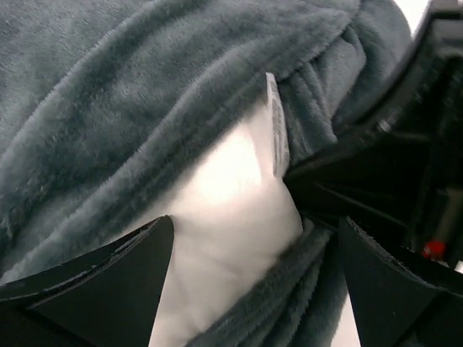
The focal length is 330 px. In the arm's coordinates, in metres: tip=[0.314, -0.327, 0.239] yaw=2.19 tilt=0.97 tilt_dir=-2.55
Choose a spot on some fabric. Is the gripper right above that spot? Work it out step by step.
Fabric: pixel (114, 98)
Going straight down, the gripper lands at: (256, 222)
Offset right in the image ~ -0.061 m
Offset up in the image ~ 0.054 m
Image right, in the arm's axes = (cos(yaw), sin(yaw)) = (cos(2.19), sin(2.19)) = (-0.580, 0.814)
Image up, in the arm's axes = (-sin(yaw), cos(yaw)) = (-0.814, -0.580)
Move = offset right * image right + offset up * image up = -0.061 * (-0.580, 0.814) + 0.054 * (-0.814, -0.580) = (-0.009, -0.081) m
New position = tip + move = (0.314, -0.327) + (-0.009, -0.081) = (0.305, -0.408) m
Length of the move = sqrt((-0.009)**2 + (-0.081)**2) = 0.081 m
Lined up (within 0.02 m)? 0.081 >= 0.02, so no
